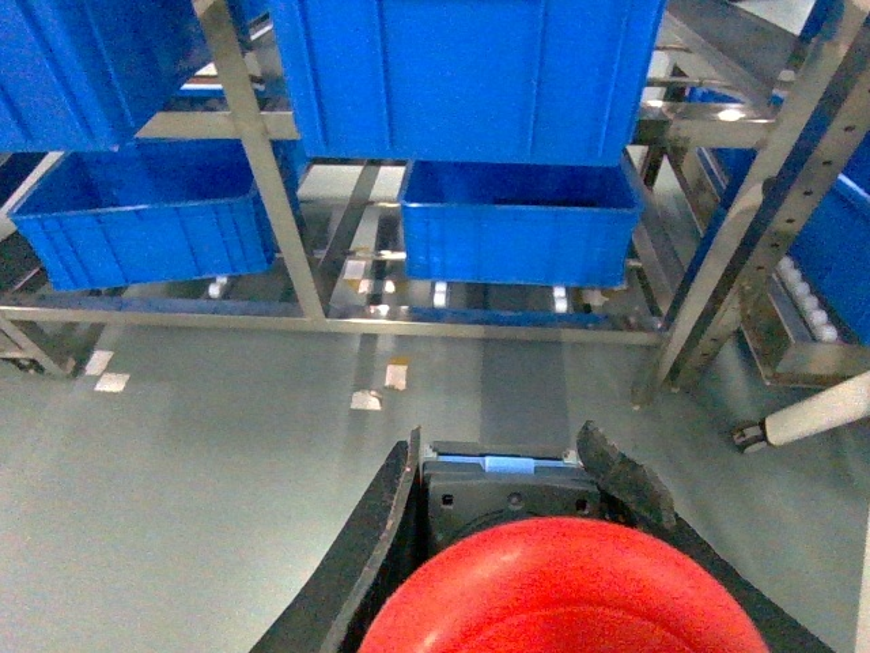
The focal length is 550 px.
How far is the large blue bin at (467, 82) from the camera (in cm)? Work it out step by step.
Physical span: about 32.6 cm
Edges: (288, 82), (645, 82)
Span in the image = 645 - 288 = 357 px
Distance = focal length * physical span / span in the image = 550 * 32.6 / 357 = 50.2 cm
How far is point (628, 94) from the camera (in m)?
0.492
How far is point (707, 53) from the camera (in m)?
0.897
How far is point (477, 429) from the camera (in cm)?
116.9
